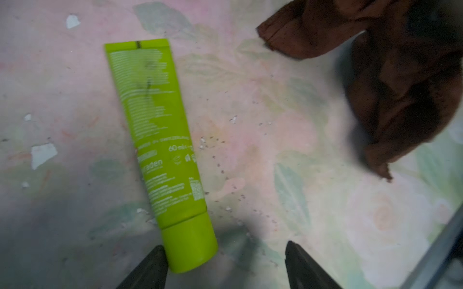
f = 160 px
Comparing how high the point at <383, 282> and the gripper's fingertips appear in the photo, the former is lower.
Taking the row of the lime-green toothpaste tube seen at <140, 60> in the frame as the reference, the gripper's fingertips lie below it.
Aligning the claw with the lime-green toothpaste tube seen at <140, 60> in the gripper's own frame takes 5.5cm to the left and 9.0cm up.
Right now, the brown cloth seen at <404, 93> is 14.8cm from the gripper tips.
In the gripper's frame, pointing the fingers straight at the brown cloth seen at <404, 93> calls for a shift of 11.9cm to the right and 7.2cm up.
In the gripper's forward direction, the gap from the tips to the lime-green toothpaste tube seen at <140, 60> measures 5.5cm.
